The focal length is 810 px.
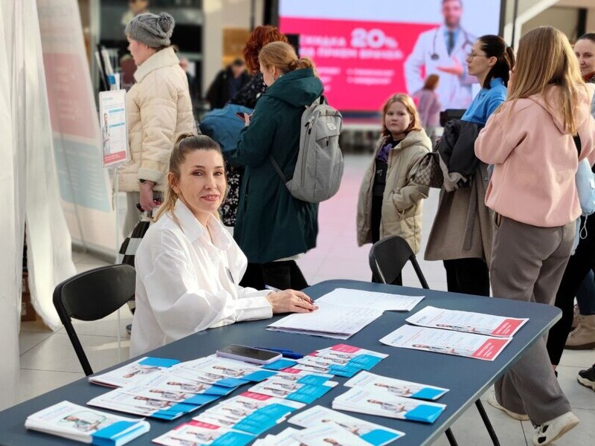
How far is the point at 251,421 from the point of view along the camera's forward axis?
1.55 metres

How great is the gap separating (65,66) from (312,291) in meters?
3.57

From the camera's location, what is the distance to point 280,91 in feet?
12.5

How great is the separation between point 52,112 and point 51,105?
0.06 metres

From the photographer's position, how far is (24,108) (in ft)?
14.3

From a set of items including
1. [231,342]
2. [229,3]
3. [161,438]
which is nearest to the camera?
[161,438]

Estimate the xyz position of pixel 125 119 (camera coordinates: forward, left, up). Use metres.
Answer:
(3.81, 0.81, 0.49)

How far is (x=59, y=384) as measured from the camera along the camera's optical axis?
12.2 feet

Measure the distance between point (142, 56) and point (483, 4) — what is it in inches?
221

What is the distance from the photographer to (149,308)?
2391 millimetres

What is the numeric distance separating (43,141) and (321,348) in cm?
306

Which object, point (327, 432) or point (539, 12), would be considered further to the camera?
point (539, 12)

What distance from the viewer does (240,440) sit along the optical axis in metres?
1.47

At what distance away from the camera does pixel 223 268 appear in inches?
99.8

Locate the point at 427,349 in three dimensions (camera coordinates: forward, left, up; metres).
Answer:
(2.06, -0.33, -0.32)

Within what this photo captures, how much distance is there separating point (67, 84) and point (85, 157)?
53 centimetres

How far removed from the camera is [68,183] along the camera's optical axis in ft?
20.6

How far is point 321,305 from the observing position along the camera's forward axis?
2516mm

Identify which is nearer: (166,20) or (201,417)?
(201,417)

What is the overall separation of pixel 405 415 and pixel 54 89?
4.82m

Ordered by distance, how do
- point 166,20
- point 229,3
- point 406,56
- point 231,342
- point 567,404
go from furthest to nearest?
point 229,3, point 406,56, point 166,20, point 567,404, point 231,342

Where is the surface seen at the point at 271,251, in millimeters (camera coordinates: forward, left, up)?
(3951, 129, -139)

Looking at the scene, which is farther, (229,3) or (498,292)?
(229,3)
